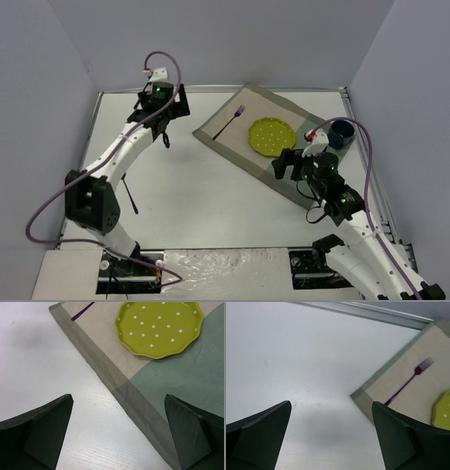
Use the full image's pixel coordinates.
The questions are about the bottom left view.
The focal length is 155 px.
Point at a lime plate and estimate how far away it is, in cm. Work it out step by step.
Location: (159, 321)
Edge pixels: (117, 335), (200, 309)
Size in the image = √((200 - 117)² + (335 - 309)²) = 87 px
Actual size ≈ 19.0 cm
Distance from the camera = focal length × actual size / size in the image = 155 × 19.0 / 87 = 33.9 cm
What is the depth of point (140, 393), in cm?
32.5
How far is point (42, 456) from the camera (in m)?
0.093
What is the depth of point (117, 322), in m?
0.375
